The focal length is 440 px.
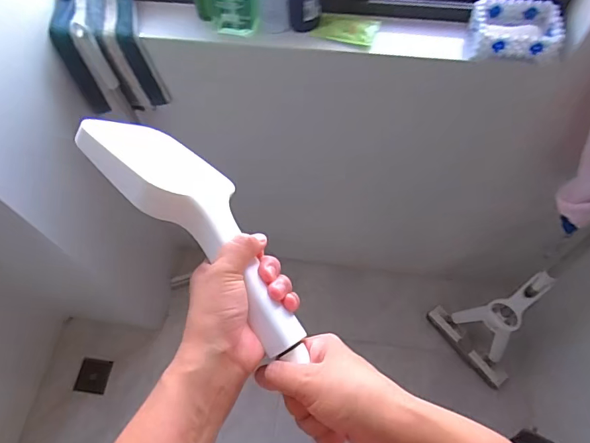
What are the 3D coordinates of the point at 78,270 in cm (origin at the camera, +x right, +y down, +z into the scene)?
(-65.6, 14.8, 131.9)

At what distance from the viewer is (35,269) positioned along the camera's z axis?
120.3cm

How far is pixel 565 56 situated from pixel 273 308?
63.3 centimetres

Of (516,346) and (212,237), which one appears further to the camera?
(516,346)

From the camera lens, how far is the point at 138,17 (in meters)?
0.745

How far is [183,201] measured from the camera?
330mm

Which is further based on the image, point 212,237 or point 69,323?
point 69,323

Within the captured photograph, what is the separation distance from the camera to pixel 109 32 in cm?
73.4

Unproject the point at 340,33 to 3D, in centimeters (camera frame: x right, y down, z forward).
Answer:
(7.4, -30.9, 72.0)

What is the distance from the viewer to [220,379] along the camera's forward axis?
28.9cm

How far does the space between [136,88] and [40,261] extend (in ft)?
2.177

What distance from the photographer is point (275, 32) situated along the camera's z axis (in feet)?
2.366

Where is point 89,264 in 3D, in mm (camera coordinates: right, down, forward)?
(-634, 135, 1344)

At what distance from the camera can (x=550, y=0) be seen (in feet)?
2.179

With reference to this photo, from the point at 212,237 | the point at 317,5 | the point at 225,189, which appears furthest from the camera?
the point at 317,5

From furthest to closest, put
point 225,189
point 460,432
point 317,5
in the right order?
point 317,5, point 225,189, point 460,432

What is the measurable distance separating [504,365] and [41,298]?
134.2 cm

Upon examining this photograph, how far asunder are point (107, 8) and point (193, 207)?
0.601m

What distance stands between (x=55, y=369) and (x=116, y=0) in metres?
1.078

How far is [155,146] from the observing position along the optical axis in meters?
0.384

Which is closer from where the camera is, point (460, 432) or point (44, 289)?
point (460, 432)

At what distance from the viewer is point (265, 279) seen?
32.9 centimetres

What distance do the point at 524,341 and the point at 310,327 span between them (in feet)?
1.961
